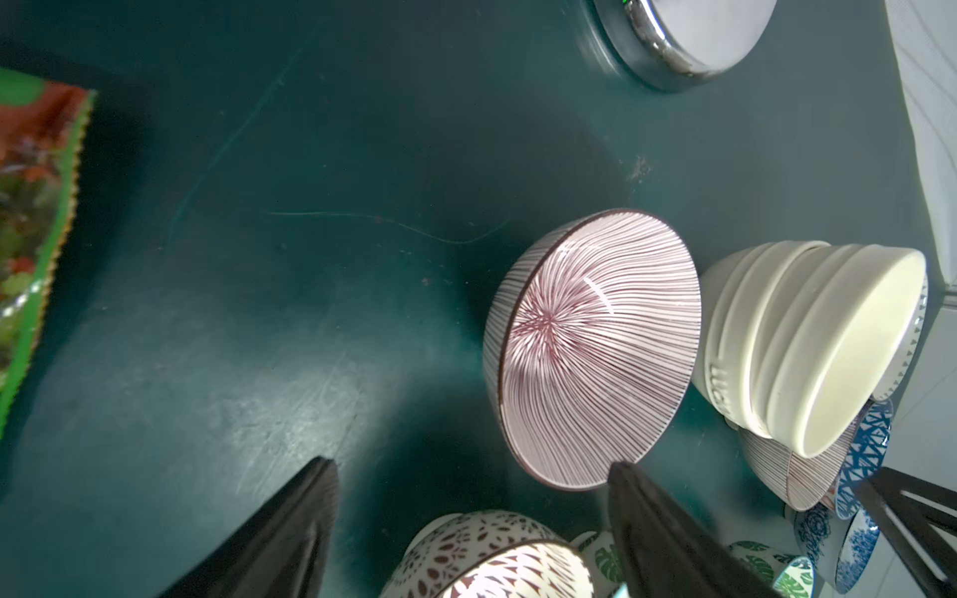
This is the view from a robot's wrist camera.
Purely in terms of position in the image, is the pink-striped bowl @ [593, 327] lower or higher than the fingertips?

Higher.

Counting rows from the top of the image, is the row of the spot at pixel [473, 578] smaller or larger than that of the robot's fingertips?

Larger.

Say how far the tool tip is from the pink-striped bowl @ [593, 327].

0.114 meters.

